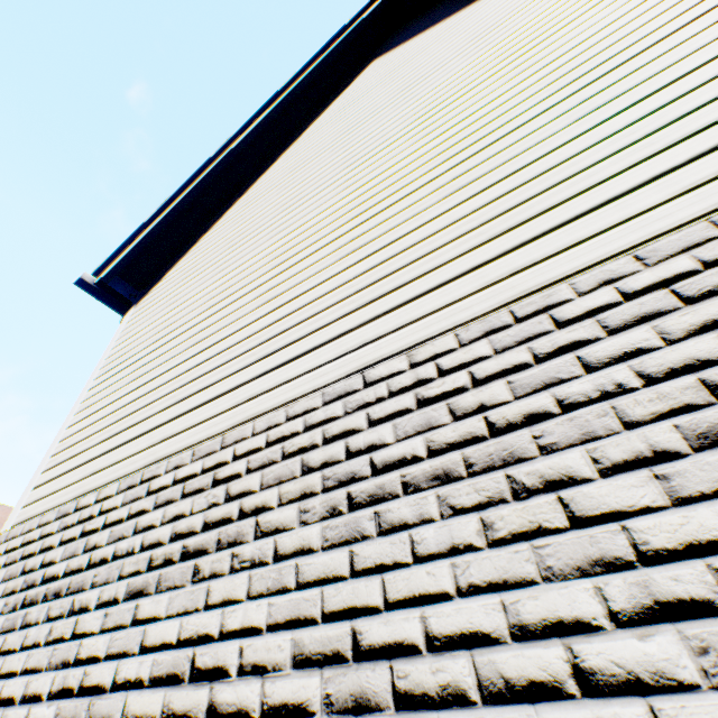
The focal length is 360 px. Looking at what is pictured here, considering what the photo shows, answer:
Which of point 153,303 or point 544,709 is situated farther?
point 153,303

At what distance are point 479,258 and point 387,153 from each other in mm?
2143

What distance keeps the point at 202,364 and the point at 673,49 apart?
371 cm

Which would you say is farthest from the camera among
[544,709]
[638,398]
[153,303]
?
[153,303]

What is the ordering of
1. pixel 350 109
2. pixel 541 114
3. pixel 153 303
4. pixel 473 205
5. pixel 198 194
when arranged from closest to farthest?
1. pixel 473 205
2. pixel 541 114
3. pixel 153 303
4. pixel 350 109
5. pixel 198 194

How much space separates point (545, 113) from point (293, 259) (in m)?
2.14

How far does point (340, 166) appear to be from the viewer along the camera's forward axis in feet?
13.0

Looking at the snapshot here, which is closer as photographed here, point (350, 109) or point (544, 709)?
point (544, 709)

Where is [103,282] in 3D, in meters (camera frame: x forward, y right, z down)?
(5.08, -3.61, -1.09)

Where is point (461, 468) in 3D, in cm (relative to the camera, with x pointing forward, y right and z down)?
(133, 38, 40)

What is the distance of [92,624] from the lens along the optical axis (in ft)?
6.24

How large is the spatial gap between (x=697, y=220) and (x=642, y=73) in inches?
53.7

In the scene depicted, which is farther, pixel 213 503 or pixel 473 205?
pixel 473 205

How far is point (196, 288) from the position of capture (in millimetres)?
4195

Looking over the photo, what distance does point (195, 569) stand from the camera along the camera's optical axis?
1737 mm

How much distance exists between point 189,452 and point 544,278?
2.29 meters

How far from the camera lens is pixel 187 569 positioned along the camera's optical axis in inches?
69.5

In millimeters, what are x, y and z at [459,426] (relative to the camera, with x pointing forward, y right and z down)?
(1430, 400, 270)

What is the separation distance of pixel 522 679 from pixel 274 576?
96cm

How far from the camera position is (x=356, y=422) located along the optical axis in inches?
68.1

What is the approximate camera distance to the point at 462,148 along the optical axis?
272cm

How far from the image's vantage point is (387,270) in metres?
2.32

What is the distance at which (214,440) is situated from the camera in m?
2.27
